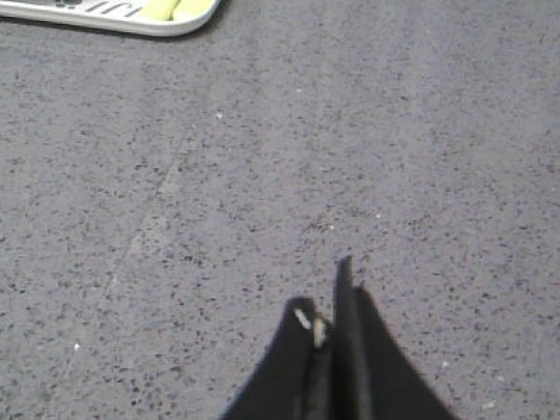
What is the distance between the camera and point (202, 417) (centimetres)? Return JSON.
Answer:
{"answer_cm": 26.3}
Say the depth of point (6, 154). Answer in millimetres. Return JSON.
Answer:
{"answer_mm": 375}
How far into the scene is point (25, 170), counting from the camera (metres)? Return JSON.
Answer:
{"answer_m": 0.366}
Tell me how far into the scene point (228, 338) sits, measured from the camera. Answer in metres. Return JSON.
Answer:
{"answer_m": 0.290}
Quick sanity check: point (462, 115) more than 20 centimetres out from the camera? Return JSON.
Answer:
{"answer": true}
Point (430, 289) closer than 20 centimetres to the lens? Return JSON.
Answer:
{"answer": false}
